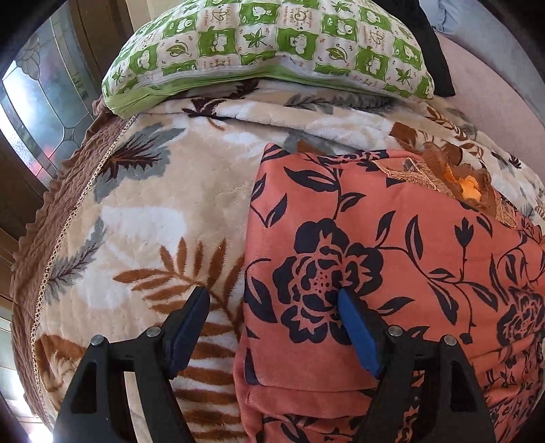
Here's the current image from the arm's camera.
Prompt: Find the depth of the spot at pixel x=266, y=118. (Unit: cm)
Response: 20.3

Prompt: What's the range from the camera to the spot at pixel x=377, y=269 in cm?
Response: 11.8

Prompt: Who is nearer to the camera, the spot at pixel x=211, y=137 or the spot at pixel x=137, y=121?
Response: spot at pixel x=211, y=137

Prompt: Is the spot at pixel x=348, y=383 more in the foreground than the spot at pixel x=363, y=240? Return a boolean.
Response: true

Prompt: Please verify whether the lens is less than 43 centimeters from the spot at pixel x=329, y=97. Return a boolean.
Response: true

